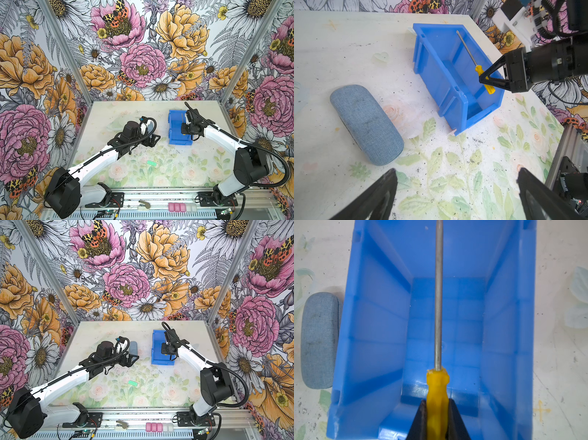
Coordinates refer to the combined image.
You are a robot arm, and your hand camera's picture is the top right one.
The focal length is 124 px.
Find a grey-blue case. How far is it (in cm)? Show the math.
Location: (366, 124)
Endpoints: (342, 86), (393, 160)
Apparent size = √((393 − 342)² + (160 − 86)²) = 90 px
Real size ≈ 15.8 cm
Depth = focal length × real size ÷ apparent size = 124 × 15.8 ÷ 90 = 21.8 cm
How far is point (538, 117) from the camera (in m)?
0.499
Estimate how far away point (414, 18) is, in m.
0.463
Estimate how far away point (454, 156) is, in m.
0.287
